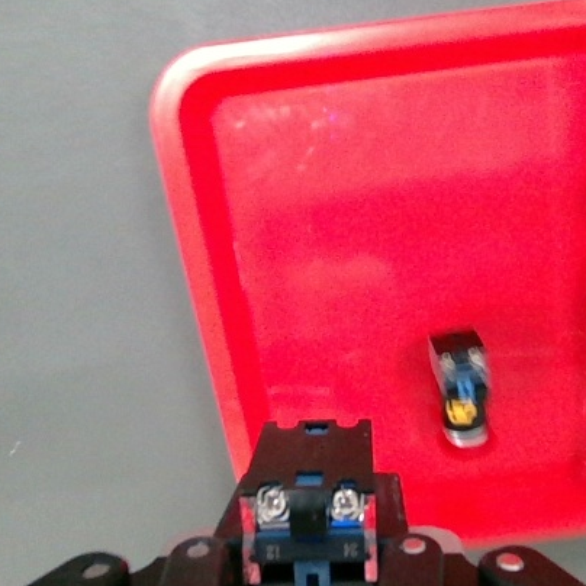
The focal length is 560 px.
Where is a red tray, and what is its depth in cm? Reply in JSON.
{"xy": [389, 184], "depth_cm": 32.7}
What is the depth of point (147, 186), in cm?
32.4
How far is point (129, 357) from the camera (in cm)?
36.2
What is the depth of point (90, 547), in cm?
41.8
